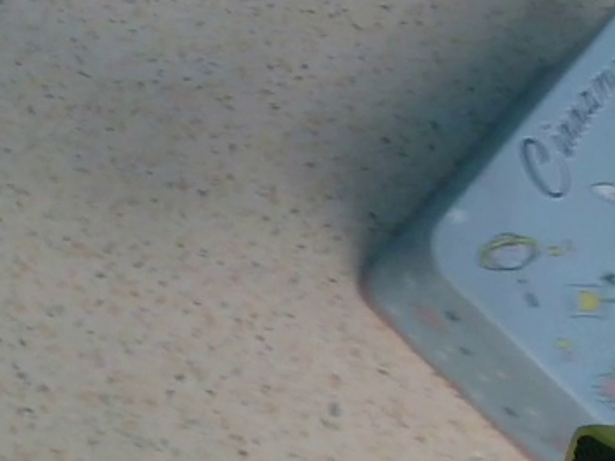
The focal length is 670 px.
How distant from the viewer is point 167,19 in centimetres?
30.7

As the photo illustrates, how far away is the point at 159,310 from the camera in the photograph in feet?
0.89

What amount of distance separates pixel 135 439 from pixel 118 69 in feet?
0.53

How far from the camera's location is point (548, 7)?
0.37m

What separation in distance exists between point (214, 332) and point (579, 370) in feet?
0.43

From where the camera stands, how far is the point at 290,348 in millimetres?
280

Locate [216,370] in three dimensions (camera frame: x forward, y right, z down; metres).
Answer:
(0.270, -0.037, 0.057)

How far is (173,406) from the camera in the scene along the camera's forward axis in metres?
0.26

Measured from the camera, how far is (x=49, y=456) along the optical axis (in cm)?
24.4

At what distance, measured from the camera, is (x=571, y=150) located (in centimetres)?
25.0

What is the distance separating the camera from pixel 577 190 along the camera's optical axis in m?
0.25

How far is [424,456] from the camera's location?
28.4 cm

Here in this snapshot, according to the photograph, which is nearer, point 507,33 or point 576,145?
point 576,145

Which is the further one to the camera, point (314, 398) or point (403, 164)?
point (403, 164)

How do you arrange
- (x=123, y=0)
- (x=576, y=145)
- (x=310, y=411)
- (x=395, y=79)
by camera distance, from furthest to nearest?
(x=395, y=79) > (x=123, y=0) > (x=310, y=411) > (x=576, y=145)

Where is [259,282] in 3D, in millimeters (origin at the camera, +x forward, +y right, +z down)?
(285, -21, 22)

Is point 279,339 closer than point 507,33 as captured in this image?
Yes

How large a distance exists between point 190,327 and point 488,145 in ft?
0.45

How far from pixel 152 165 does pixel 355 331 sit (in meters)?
0.11

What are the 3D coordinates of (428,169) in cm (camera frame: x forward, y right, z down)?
(32.1, 5.5, -2.9)

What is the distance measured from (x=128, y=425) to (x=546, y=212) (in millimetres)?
172

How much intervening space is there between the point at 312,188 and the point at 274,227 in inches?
1.03

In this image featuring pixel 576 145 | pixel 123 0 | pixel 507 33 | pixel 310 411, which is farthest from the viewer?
pixel 507 33
